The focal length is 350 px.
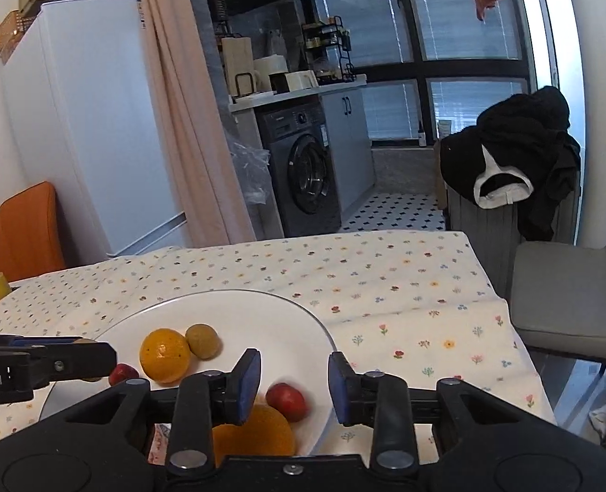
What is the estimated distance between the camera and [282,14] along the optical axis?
2.402 m

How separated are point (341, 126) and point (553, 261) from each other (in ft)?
5.598

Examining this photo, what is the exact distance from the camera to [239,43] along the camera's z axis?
1.486m

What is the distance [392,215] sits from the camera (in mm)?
2317

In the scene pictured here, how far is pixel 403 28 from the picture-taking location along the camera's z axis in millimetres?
2190

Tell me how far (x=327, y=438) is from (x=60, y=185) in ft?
3.862

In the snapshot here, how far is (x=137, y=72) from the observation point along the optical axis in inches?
38.92

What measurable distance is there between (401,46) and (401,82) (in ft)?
0.940

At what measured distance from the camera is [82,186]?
35.43 inches

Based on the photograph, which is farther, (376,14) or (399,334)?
(376,14)

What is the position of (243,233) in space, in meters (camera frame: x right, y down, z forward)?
(-0.238, -0.051, 1.397)

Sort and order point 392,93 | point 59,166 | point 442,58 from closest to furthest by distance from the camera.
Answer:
1. point 59,166
2. point 442,58
3. point 392,93

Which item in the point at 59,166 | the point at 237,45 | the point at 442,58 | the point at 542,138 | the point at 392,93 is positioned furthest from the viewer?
the point at 392,93

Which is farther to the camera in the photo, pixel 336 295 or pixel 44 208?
pixel 44 208

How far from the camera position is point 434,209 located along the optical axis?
2.308 meters

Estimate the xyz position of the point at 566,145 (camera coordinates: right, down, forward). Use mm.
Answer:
(727, -295, 744)

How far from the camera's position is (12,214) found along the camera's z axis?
988 millimetres

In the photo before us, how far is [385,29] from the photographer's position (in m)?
2.272

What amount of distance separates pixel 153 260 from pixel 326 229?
1669mm

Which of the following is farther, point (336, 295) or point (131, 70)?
point (131, 70)

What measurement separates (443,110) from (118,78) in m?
2.216

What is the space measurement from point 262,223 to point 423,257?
52.32 inches

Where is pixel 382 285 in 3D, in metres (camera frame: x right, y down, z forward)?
(0.073, 0.035, 0.314)
